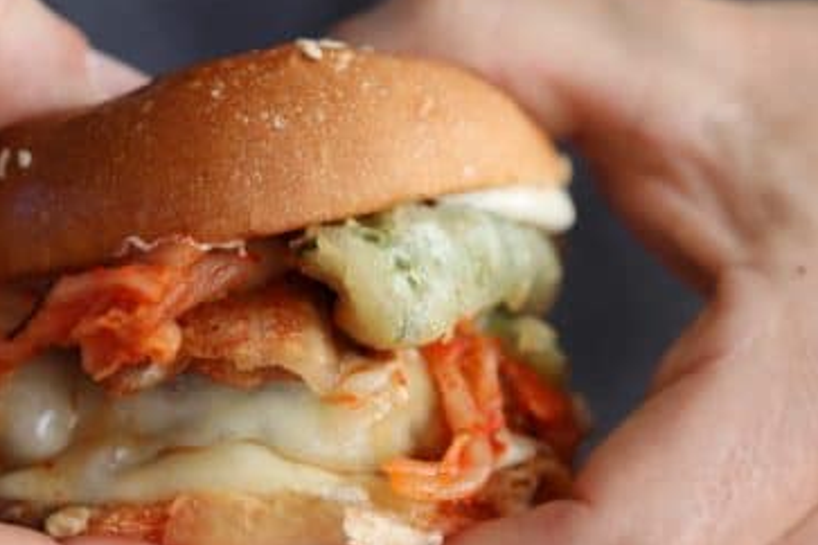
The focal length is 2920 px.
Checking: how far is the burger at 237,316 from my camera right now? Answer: 41.1 centimeters
